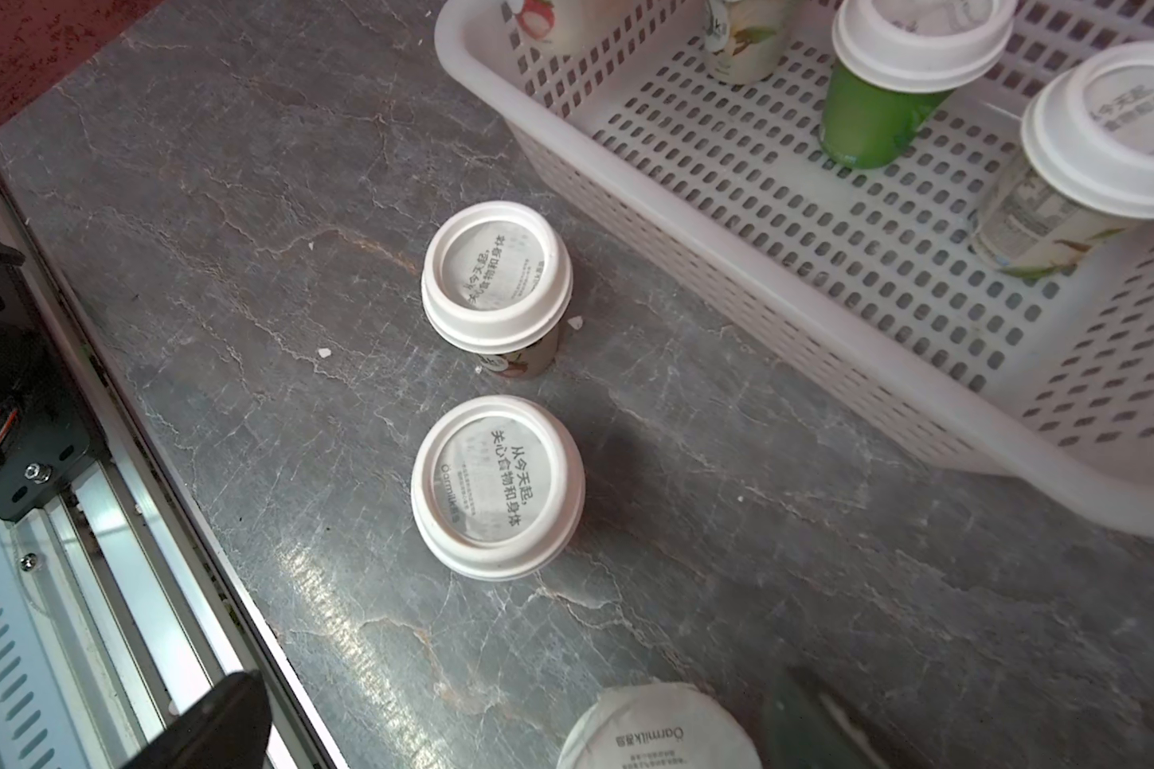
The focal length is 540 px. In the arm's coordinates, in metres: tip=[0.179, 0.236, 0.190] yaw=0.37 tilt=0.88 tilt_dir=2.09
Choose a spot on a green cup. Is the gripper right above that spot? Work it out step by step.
Green cup: pixel (871, 120)
Going straight down, the gripper lands at: (578, 666)
Offset right in the picture ≈ 0.164 m
Offset up in the picture ≈ 0.242 m
Picture right, in the arm's axes = (cos(yaw), sin(yaw)) = (cos(0.37), sin(0.37)) = (0.932, 0.362)
Picture up, in the arm's axes = (-sin(yaw), cos(yaw)) = (-0.362, 0.932)
Move = offset right · picture right + offset up · picture up = 0.164 · (0.932, 0.362) + 0.242 · (-0.362, 0.932) = (0.065, 0.285) m
Goal = tip + move = (0.179, 0.236) + (0.065, 0.285) = (0.244, 0.521) m
Length of the move = √(0.065² + 0.285²) = 0.292 m
Lined up (within 0.02 m)? 0.292 ≥ 0.02, so no
